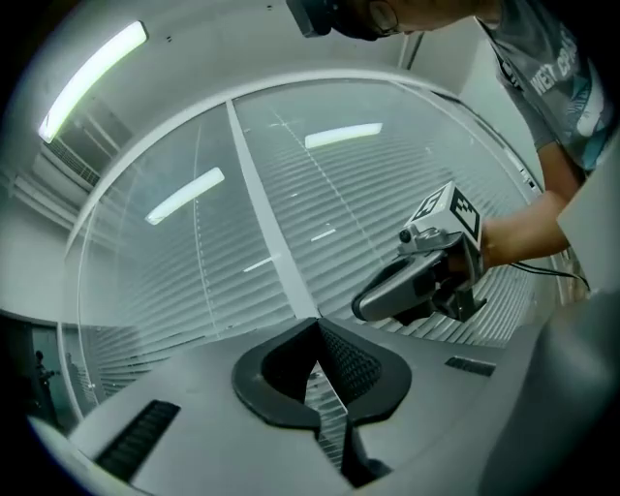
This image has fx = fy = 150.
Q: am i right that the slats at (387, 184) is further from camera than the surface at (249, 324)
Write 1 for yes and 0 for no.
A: 1
